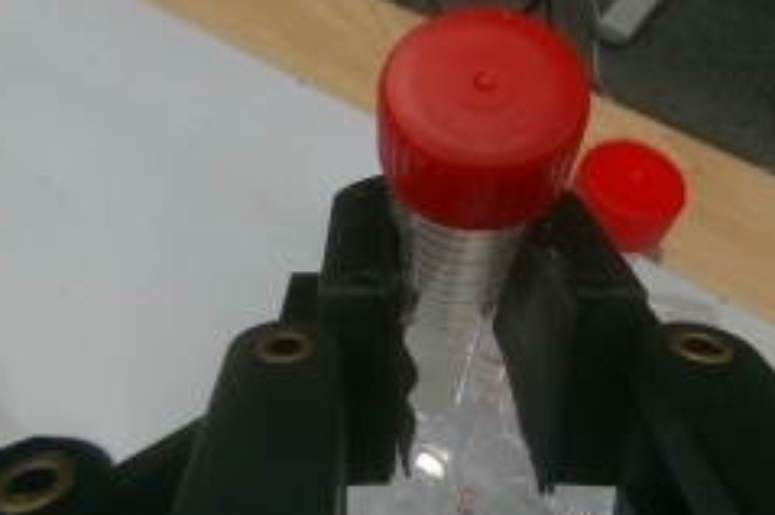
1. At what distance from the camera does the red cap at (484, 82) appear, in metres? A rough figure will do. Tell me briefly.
From where the picture was taken, the red cap at (484, 82) is about 0.06 metres away.
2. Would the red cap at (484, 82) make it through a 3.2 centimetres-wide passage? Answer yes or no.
Yes
